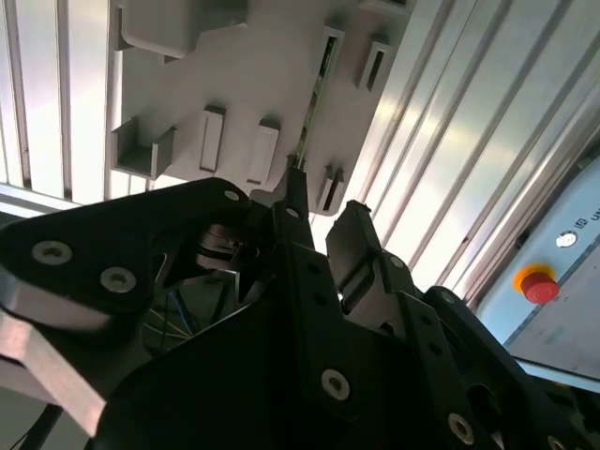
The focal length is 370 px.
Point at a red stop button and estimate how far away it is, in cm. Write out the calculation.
Position in the image: (540, 290)
Edges: (528, 299), (550, 277)
Size in the image = √((550 − 528)² + (299 − 277)²) = 31 px
Actual size ≈ 2.7 cm
Distance = focal length × actual size / size in the image = 370 × 2.7 / 31 = 32.2 cm
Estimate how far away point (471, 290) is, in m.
0.411
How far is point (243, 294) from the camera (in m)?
0.110
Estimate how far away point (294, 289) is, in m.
0.083
